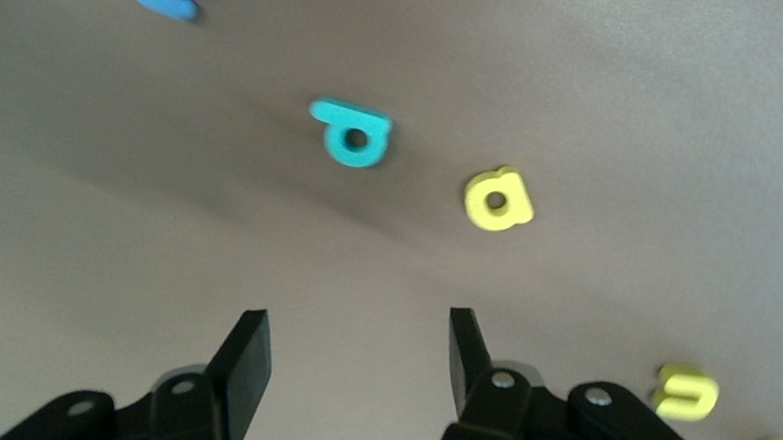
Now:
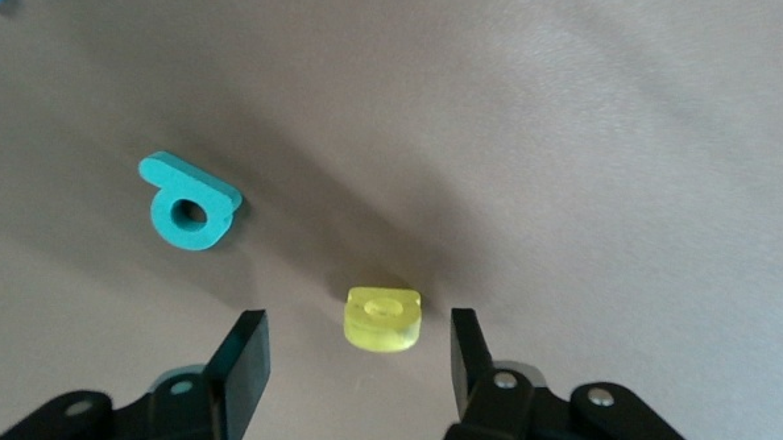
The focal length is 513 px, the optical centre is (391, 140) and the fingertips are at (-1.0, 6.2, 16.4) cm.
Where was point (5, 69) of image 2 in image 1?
[203, 62]
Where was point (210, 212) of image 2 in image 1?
[371, 134]
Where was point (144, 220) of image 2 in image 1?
[317, 152]
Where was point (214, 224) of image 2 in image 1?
[375, 143]
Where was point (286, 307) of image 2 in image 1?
[429, 206]
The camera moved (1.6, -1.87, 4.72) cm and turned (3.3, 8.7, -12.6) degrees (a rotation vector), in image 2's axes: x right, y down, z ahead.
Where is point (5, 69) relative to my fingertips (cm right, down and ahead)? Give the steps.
In image 1: (203, 62)
Lens distortion: small
Without the rotation = (203, 62) rotated by (-3.3, -8.7, 12.6) degrees = (132, 37)
Disparity in x = 132 - 5 = 127 px
Pixels from centre = 132 - 391 = -259 px
Depth = (focal length × move right - pixels from centre × move ahead) / disparity = (513 × 1.6 - (-259) × 4.72) / 127 = (820.8 - (-1222.48)) / 127 = 2043.28 / 127 = 16.1 cm
Right of the camera ≈ -12.3 cm
Down from the camera ≈ -2.3 cm
Offset = (right, down, depth) - fingertips = (-12.3, -2.3, 16.1) - (-1.0, 6.2, 16.4) = (-11.3, -8.5, -0.3) cm
Would closing now pinch that exact spot? no
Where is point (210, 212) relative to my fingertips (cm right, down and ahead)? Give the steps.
In image 1: (371, 134)
Lens distortion: small
Without the rotation = (371, 134) rotated by (-3.3, -8.7, 12.6) degrees = (291, 151)
Disparity in x = 291 - 210 = 81 px
Pixels from centre = 291 - 391 = -100 px
Depth = (focal length × move right - pixels from centre × move ahead) / disparity = (513 × 1.6 - (-100) × 4.72) / 81 = (820.8 - (-472)) / 81 = 1292.8 / 81 = 16.0 cm
Right of the camera = (x - centre x) × depth / focal length = (210 - 391) × 16.0 / 513 = -5.6 cm
Down from the camera = (y - centre y) × depth / focal length = (212 - 140) × 16.0 / 513 = 2.2 cm
Offset = (right, down, depth) - fingertips = (-5.6, 2.2, 16.0) - (-1.0, 6.2, 16.4) = (-4.6, -4.0, -0.4) cm
Would closing now pinch that exact spot? no
